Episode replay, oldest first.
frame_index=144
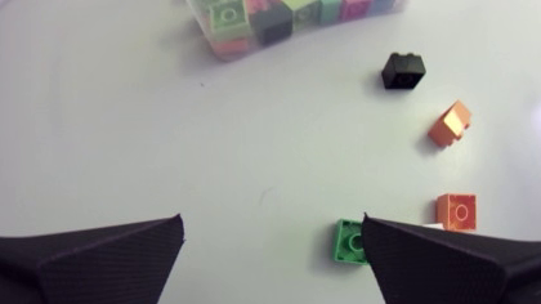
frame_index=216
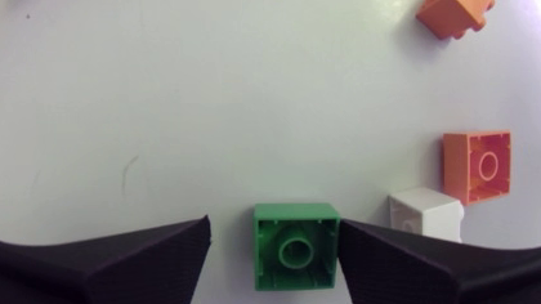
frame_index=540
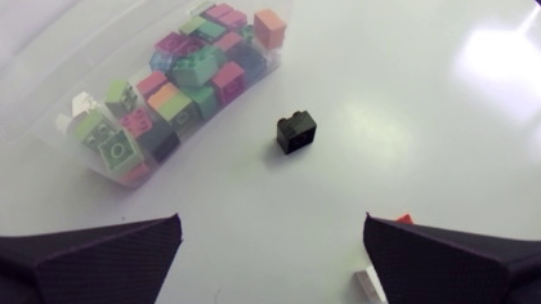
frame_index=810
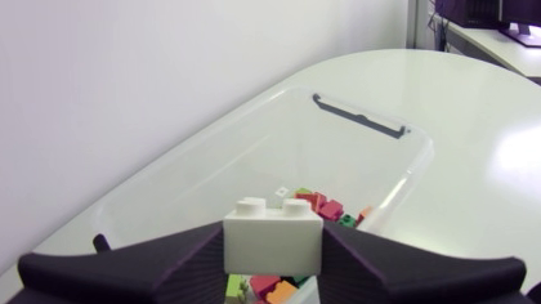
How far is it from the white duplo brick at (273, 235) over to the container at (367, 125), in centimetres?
24.4
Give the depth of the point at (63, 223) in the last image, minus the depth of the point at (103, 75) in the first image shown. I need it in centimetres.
18.4
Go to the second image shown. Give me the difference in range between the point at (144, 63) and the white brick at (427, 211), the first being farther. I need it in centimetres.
2.3
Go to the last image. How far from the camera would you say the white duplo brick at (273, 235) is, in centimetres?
9.0
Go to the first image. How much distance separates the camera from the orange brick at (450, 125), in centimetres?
21.1
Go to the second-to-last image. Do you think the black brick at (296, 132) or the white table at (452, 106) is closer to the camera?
black brick
